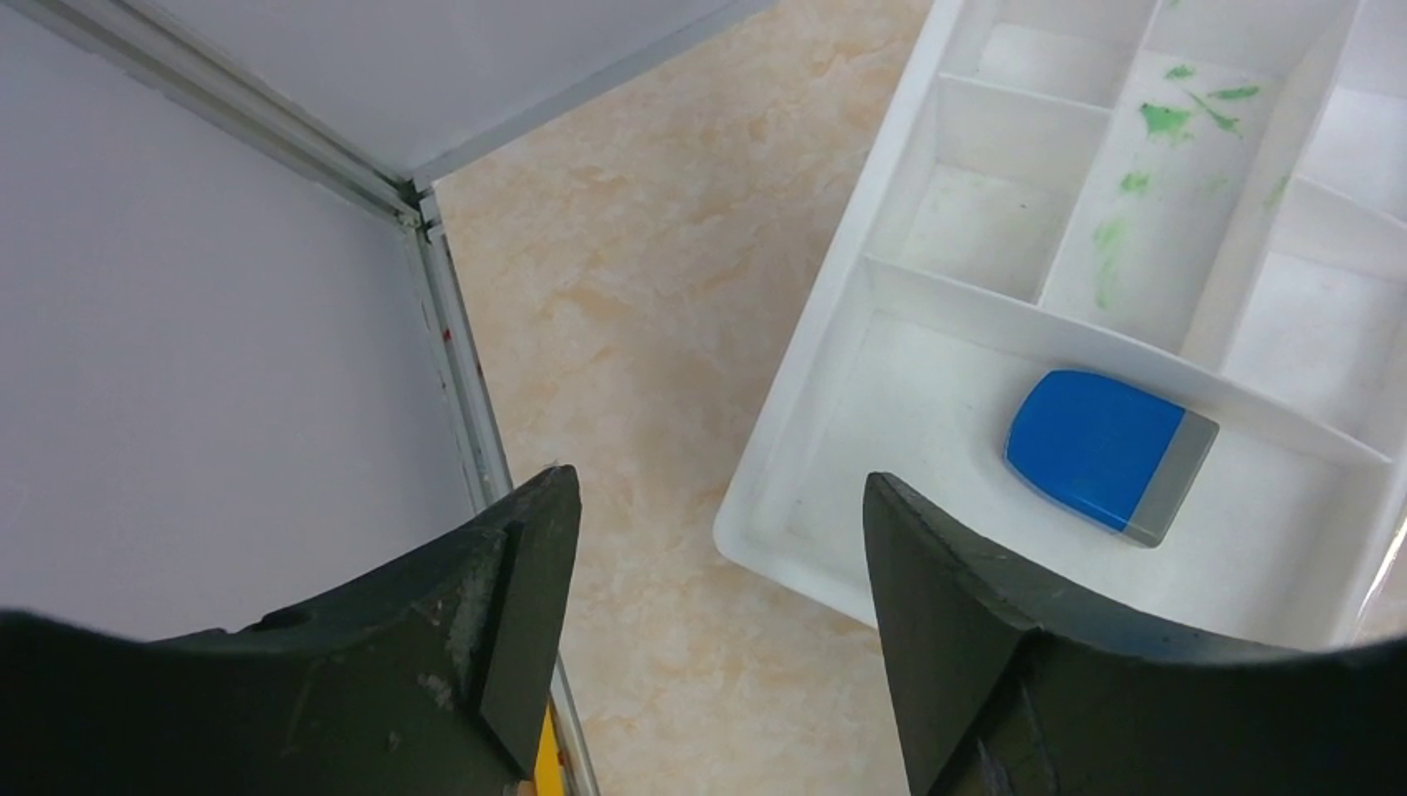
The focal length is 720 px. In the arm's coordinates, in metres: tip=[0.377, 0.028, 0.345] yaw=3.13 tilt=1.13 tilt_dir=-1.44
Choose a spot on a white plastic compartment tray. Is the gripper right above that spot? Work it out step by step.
White plastic compartment tray: at (1125, 216)
Spot straight below the gripper: (808, 525)
Gap right in the image ≈ 0.116 m
Gap up in the image ≈ 0.104 m
Image right, in the arm's axes = (cos(yaw), sin(yaw)) = (cos(3.13), sin(3.13)) = (-1.000, 0.012)
Image up, in the arm's axes = (-sin(yaw), cos(yaw)) = (-0.012, -1.000)
Move = gap right · image right + gap up · image up = 0.116 · (-1.000, 0.012) + 0.104 · (-0.012, -1.000) = (-0.117, -0.103) m
New position = tip + move = (0.377, 0.028) + (-0.117, -0.103) = (0.260, -0.075) m
Distance to move = √((-0.117)² + (-0.103)²) = 0.156 m
Lined up (within 0.02 m)? 0.156 ≥ 0.02, so no
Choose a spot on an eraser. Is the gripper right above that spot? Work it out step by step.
Eraser: at (1105, 443)
Spot straight below the gripper: (808, 525)
Gap right in the image ≈ 0.096 m
Gap up in the image ≈ 0.022 m
Image right, in the arm's axes = (cos(yaw), sin(yaw)) = (cos(3.13), sin(3.13)) = (-1.000, 0.012)
Image up, in the arm's axes = (-sin(yaw), cos(yaw)) = (-0.012, -1.000)
Move = gap right · image right + gap up · image up = 0.096 · (-1.000, 0.012) + 0.022 · (-0.012, -1.000) = (-0.096, -0.021) m
New position = tip + move = (0.377, 0.028) + (-0.096, -0.021) = (0.281, 0.007) m
Distance to move = √((-0.096)² + (-0.021)²) = 0.098 m
Lined up (within 0.02 m)? 0.098 ≥ 0.02, so no
